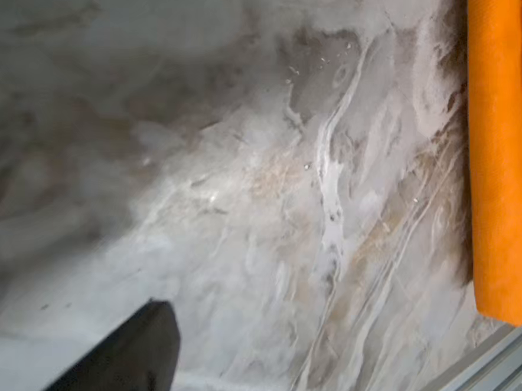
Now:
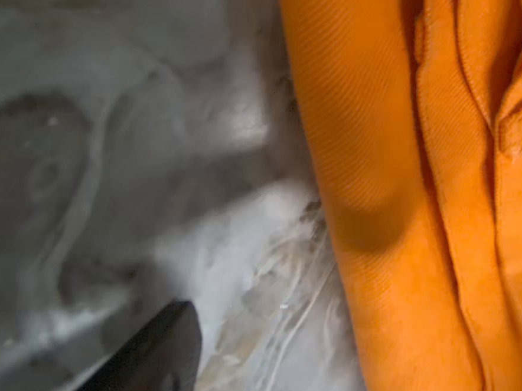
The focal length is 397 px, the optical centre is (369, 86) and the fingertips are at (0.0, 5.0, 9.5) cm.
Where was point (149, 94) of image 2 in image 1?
[384, 41]
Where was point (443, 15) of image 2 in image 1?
out of view
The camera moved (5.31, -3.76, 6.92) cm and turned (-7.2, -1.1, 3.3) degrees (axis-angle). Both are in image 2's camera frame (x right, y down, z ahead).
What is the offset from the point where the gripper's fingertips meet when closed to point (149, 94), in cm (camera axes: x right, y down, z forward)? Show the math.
Match in image 1: (384, 41)
Lens distortion: small
Corrected for the turn = (384, 41) rotated by (7.2, 1.1, -3.3) degrees = (388, -12)
Disparity in x = 388 - 149 = 239 px
Pixels from centre = 388 - 369 = 19 px
Depth = (focal length * move right - pixels from centre * move ahead) / disparity = (397 * 5.31 - 19 * 6.92) / 239 = (2108.07 - 131.48) / 239 = 1976.59 / 239 = 8.3 cm
Right of the camera = (x - centre x) * depth / focal length = (149 - 369) * 8.3 / 397 = -4.6 cm
Down from the camera = (y - centre y) * depth / focal length = (94 - 86) * 8.3 / 397 = 0.2 cm
Offset = (right, down, depth) - fingertips = (-4.6, 0.2, 8.3) - (0.0, 5.0, 9.5) = (-4.6, -4.8, -1.2) cm
Between the fingers? no
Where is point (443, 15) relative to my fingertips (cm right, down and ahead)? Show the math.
Match in image 1: out of view, so can't triangulate
Depth by eye: about 9.7 cm
Right of the camera = (x - centre x) * depth / focal length = (443 - 369) * 9.7 / 397 = 1.8 cm
Down from the camera = (y - centre y) * depth / focal length = (15 - 86) * 9.7 / 397 = -1.7 cm
Offset = (right, down, depth) - fingertips = (1.8, -1.7, 9.7) - (0.0, 5.0, 9.5) = (1.8, -6.7, 0.2) cm
Between the fingers? no
